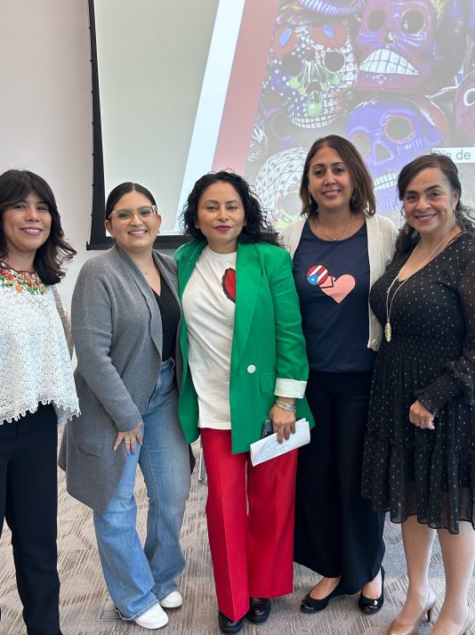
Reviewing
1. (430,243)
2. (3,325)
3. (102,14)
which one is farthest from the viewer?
(102,14)

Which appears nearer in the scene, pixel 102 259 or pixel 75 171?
pixel 102 259

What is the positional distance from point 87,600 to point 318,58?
3.57m

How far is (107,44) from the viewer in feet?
12.8

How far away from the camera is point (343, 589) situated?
80.8 inches

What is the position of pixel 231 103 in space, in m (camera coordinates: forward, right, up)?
(3.99, -0.04, 1.49)

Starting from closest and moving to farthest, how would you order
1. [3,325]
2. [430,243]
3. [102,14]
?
[3,325]
[430,243]
[102,14]

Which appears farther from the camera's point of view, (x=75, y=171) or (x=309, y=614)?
(x=75, y=171)

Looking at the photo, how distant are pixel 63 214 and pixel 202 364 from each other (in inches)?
110

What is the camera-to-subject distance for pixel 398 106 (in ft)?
13.1

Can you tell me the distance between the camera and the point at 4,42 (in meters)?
3.97

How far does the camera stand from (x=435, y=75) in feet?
13.0

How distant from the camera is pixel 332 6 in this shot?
3.88 metres

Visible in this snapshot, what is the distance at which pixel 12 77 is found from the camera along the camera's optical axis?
13.2 ft

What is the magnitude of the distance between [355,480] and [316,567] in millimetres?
406

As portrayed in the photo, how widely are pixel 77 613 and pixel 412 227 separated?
1.81 meters

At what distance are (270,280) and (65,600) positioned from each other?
4.81 feet

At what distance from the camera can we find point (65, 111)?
4080mm

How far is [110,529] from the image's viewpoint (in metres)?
1.85

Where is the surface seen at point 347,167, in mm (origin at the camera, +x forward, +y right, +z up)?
(1830, 351, 477)

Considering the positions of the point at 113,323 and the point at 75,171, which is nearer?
the point at 113,323

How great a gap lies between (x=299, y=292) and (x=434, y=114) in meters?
2.77

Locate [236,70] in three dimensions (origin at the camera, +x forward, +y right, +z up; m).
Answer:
(3.96, -0.01, 1.70)
